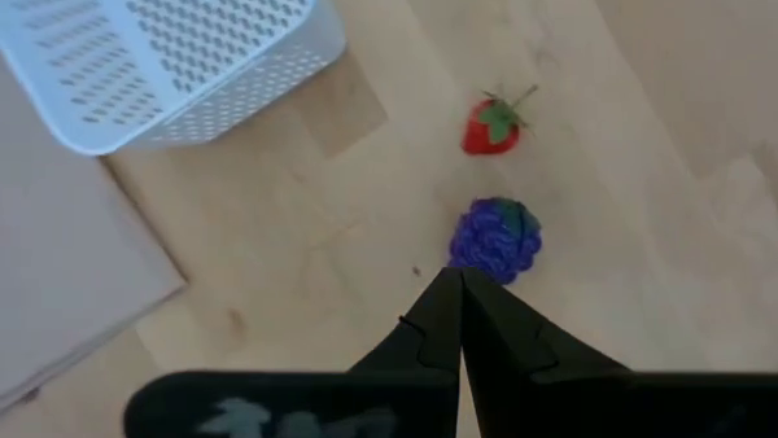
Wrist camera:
**Suppose two grippers wait at opposite side edges of the image. Which one, right or left, has the shorter reach to the white perforated basket located at column 151, row 58?**
Left.

**If the camera had to dodge the white perforated basket located at column 151, row 58, which way should it dodge, right or left?**
Right.

